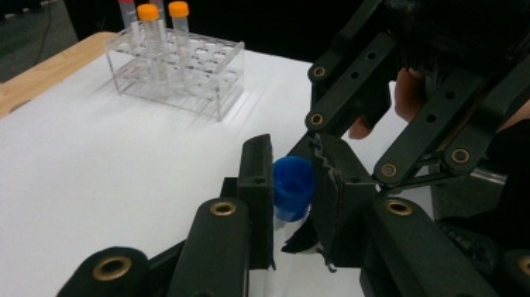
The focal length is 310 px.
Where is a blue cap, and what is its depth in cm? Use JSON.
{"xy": [293, 168], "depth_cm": 10.4}
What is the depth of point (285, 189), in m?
0.101
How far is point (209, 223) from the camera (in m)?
0.066
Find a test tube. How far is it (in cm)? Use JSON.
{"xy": [176, 6], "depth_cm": 34.6}
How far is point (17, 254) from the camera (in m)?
0.250
